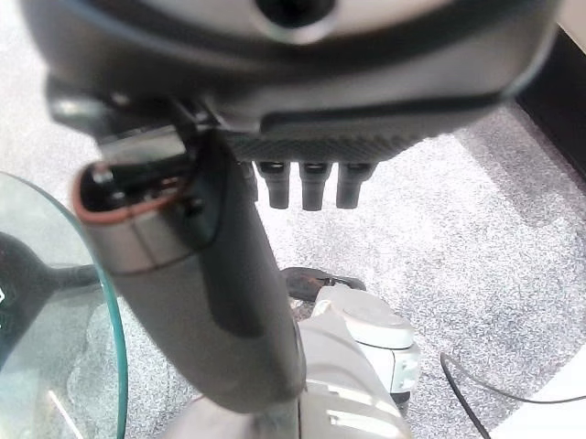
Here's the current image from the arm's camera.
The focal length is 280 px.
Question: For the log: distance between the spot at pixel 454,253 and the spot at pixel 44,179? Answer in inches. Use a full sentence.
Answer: From the spot at pixel 454,253 to the spot at pixel 44,179 it is 38.1 inches.

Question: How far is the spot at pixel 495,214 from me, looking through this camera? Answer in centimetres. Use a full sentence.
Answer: The camera is separated from the spot at pixel 495,214 by 57.3 centimetres.

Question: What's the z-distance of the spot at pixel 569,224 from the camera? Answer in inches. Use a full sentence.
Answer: From where the picture was taken, the spot at pixel 569,224 is about 22.1 inches away.

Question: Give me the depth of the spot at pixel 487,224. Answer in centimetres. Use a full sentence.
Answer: In camera coordinates, the spot at pixel 487,224 has a depth of 57.3 centimetres.

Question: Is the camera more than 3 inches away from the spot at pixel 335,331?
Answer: Yes.

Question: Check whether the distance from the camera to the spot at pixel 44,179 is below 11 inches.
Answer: No.

